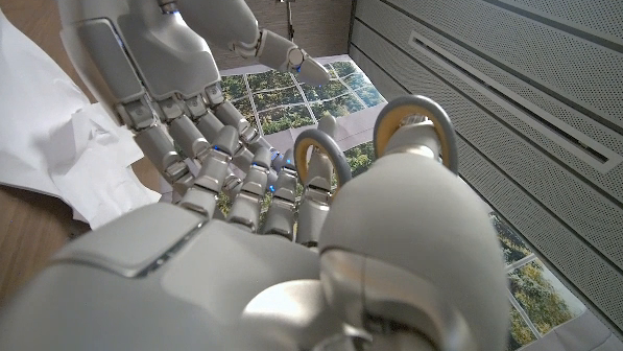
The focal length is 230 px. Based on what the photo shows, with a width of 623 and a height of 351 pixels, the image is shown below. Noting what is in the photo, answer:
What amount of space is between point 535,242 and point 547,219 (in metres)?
0.139

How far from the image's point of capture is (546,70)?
1006 millimetres

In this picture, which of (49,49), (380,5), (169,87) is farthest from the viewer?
(380,5)

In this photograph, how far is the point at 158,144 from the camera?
0.598ft

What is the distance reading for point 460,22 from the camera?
51.00 inches

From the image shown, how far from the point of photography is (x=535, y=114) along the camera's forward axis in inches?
42.17

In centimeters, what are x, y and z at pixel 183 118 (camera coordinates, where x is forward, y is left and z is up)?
(19.7, 10.8, 4.4)

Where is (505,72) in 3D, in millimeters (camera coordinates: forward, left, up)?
(1145, -957, 467)

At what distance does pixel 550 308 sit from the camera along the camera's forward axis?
0.476 metres

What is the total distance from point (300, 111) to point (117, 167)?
1.924 feet

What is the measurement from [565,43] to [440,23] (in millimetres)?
631

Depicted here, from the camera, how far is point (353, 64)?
1102 mm

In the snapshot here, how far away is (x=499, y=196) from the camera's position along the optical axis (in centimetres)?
129.6

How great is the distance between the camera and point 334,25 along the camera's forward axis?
2.086m

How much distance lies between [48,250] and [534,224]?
5.565ft

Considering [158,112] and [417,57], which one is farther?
[417,57]

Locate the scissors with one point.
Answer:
[413, 125]

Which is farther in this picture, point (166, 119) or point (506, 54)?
point (506, 54)
